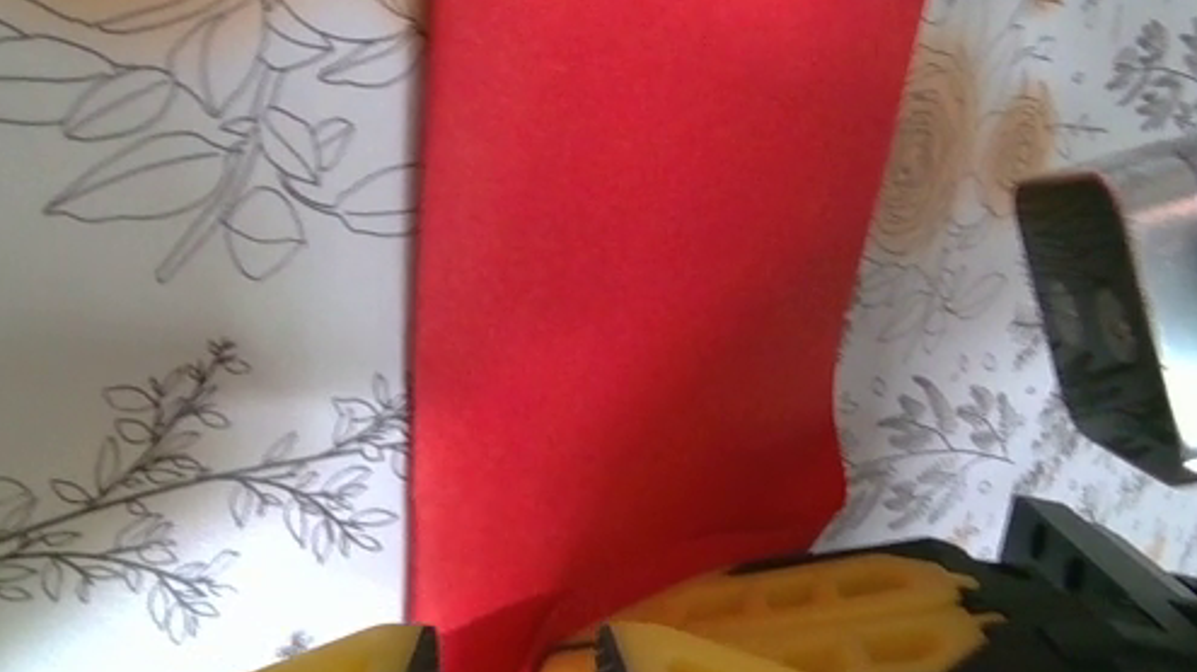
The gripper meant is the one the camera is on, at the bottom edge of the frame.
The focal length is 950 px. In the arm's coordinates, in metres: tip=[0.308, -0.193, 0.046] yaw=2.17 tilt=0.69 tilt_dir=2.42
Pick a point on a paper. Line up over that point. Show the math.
Paper: at (651, 221)
Going straight down, the gripper lands at: (353, 535)
Error right in the image ≈ 0.047 m
Error up in the image ≈ 0.035 m
Image right, in the arm's axes = (cos(yaw), sin(yaw)) = (cos(2.17), sin(2.17)) = (-0.564, 0.826)
Image up, in the arm's axes = (-sin(yaw), cos(yaw)) = (-0.826, -0.564)
Move = error right × image right + error up × image up = 0.047 × (-0.564, 0.826) + 0.035 × (-0.826, -0.564) = (-0.055, 0.019) m
New position = tip + move = (0.308, -0.193) + (-0.055, 0.019) = (0.253, -0.174) m
Length of the move = √((-0.055)² + 0.019²) = 0.058 m
Lined up before moving (within 0.02 m)? 0.058 ≥ 0.02, so no
